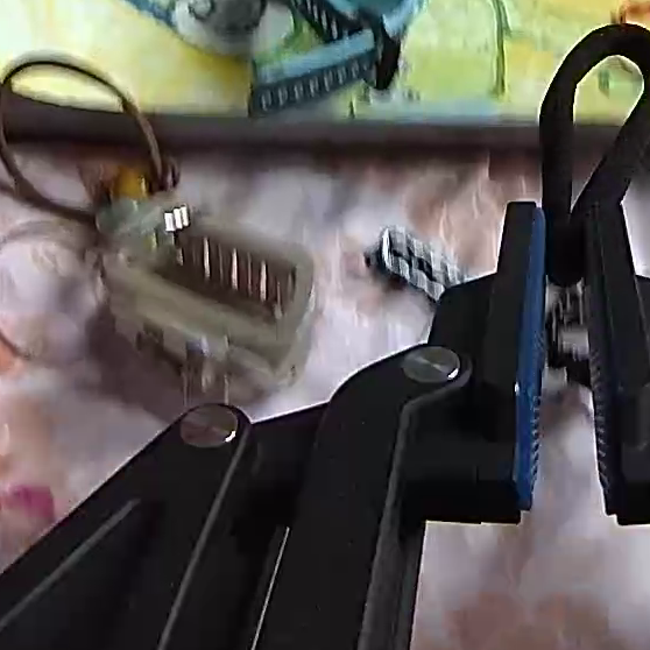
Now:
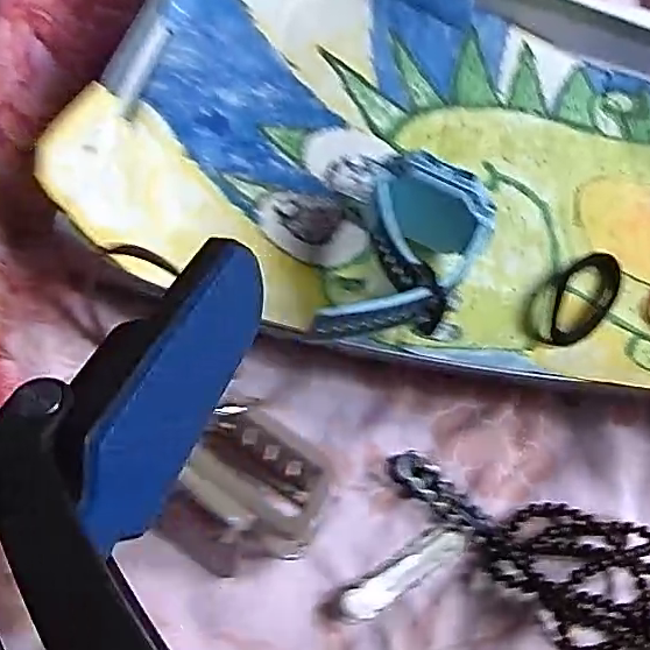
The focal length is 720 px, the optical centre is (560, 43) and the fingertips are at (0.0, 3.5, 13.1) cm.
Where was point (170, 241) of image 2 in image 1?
[79, 51]
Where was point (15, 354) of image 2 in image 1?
out of view
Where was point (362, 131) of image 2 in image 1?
out of view
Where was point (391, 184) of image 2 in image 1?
out of view
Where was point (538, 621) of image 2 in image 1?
[579, 403]
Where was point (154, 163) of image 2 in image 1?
out of view
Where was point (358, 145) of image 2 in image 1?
out of view
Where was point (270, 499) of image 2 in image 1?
[242, 323]
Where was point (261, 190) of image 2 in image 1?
out of view
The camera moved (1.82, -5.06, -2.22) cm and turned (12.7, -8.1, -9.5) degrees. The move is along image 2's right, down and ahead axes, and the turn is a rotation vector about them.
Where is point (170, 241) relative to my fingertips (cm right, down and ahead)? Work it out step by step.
In image 1: (79, 51)
Lens distortion: too large to triangulate
Estimated depth ~ 25.5 cm
Right of the camera ~ -16.0 cm
Down from the camera ~ 8.1 cm
From the fingertips = (right, down, depth) - fingertips = (-16.0, 8.1, 25.5) - (0.0, 3.5, 13.1) = (-16.0, 4.6, 12.4) cm
Between the fingers? no
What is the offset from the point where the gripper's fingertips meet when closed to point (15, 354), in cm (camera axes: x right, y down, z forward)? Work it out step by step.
In image 1: out of view, so can't triangulate
Estimated depth ~ 18.6 cm
Right of the camera ~ -19.8 cm
Down from the camera ~ 11.3 cm
From the fingertips = (right, down, depth) - fingertips = (-19.8, 11.3, 18.6) - (0.0, 3.5, 13.1) = (-19.8, 7.8, 5.5) cm
Between the fingers? no
